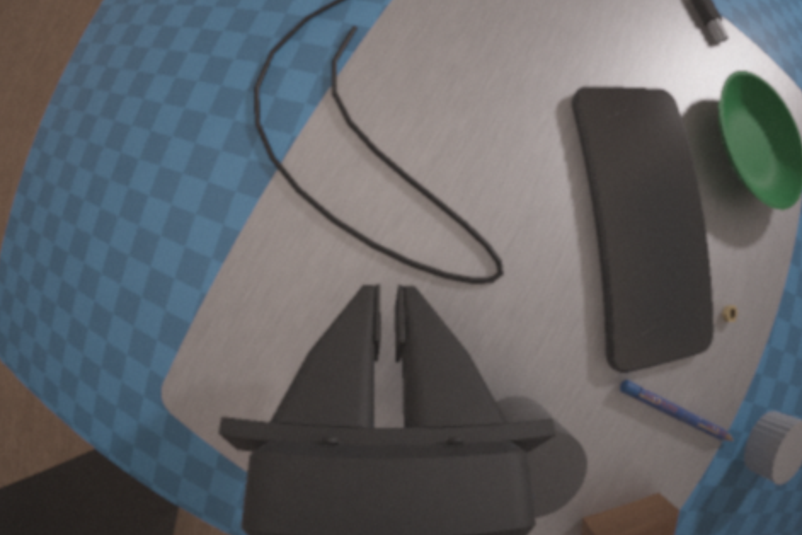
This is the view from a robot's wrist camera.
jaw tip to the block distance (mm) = 184
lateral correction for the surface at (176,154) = left
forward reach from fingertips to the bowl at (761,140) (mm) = 81
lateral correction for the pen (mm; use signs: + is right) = +160
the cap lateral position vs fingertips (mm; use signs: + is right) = +242
